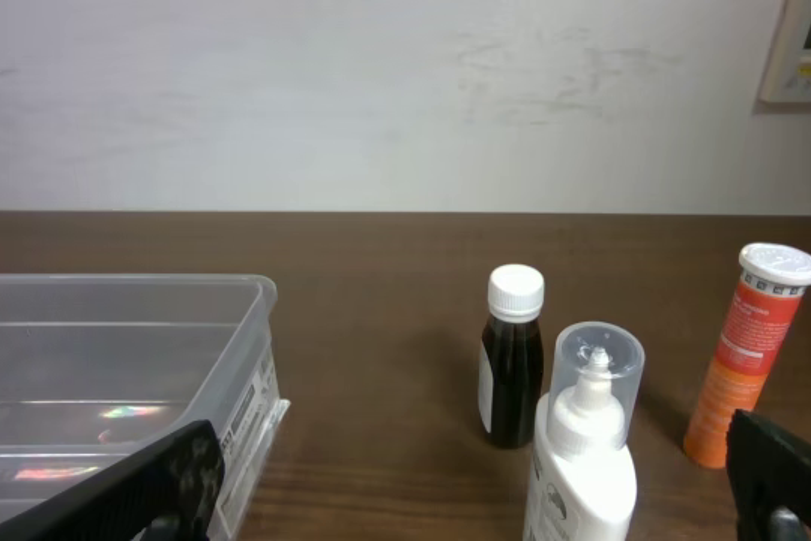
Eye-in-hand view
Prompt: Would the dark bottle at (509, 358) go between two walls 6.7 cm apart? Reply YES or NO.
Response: YES

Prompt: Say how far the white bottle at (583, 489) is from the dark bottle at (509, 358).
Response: about 10.6 cm

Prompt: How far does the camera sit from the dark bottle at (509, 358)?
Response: about 27.1 cm

